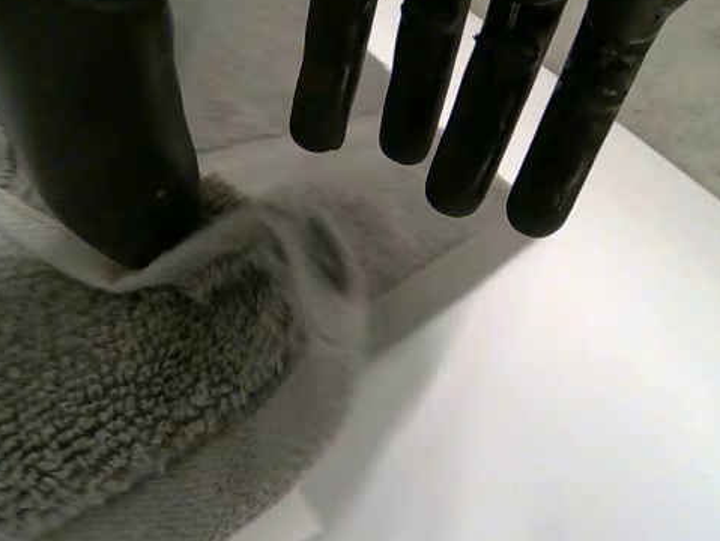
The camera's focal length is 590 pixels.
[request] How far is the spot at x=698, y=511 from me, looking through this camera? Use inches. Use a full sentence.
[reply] Along the camera's viewing axis, the spot at x=698, y=511 is 9.7in out.
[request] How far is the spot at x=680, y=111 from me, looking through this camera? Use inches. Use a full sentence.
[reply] Along the camera's viewing axis, the spot at x=680, y=111 is 21.3in out.
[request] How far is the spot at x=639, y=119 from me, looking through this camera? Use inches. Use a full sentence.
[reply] Along the camera's viewing axis, the spot at x=639, y=119 is 22.0in out.
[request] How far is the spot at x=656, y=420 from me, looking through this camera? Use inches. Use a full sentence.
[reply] Along the camera's viewing axis, the spot at x=656, y=420 is 10.6in out.
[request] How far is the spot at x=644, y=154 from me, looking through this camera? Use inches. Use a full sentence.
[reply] Along the camera's viewing axis, the spot at x=644, y=154 is 21.0in out.
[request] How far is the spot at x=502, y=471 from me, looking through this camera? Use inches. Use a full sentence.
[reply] Along the camera's viewing axis, the spot at x=502, y=471 is 8.2in out.
